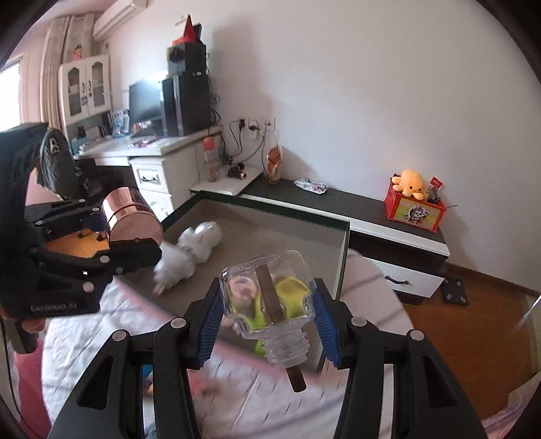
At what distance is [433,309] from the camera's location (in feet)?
3.034

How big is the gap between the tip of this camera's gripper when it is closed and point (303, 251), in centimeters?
20.9

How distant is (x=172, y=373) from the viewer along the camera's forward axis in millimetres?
48

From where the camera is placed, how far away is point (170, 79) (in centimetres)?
80.1

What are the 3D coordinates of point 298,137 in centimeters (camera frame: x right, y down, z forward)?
(18.6, -54.0, 111.4)

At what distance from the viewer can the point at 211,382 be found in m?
0.173

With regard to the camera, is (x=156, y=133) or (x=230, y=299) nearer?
(x=230, y=299)

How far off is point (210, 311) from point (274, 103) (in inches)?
48.38

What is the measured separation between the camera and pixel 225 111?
3.830ft

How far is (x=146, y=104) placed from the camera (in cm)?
113.9

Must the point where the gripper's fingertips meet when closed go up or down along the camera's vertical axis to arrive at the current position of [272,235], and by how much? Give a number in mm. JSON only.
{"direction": "up", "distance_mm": 29}

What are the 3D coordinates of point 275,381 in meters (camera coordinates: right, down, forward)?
(0.009, 0.157, 0.176)

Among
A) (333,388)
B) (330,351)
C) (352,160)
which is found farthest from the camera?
(352,160)

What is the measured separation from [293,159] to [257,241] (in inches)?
38.70

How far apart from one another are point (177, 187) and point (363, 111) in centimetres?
108.0

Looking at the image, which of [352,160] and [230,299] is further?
[352,160]

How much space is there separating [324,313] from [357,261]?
0.848 ft

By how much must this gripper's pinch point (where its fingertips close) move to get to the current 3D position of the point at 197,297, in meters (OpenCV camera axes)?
(-0.092, 0.051, 0.128)

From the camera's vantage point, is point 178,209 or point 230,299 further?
point 178,209

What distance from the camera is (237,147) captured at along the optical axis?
1269mm

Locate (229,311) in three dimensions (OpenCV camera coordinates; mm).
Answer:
(-19, 41, 101)

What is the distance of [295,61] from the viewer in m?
0.848

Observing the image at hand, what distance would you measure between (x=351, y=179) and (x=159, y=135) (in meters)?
1.221

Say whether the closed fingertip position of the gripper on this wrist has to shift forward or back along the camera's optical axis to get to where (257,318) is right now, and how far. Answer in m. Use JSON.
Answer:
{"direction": "back", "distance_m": 0.034}

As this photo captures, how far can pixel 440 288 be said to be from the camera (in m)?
1.038

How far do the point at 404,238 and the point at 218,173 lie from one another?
3.488 feet

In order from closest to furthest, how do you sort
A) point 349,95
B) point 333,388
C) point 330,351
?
point 330,351 → point 333,388 → point 349,95
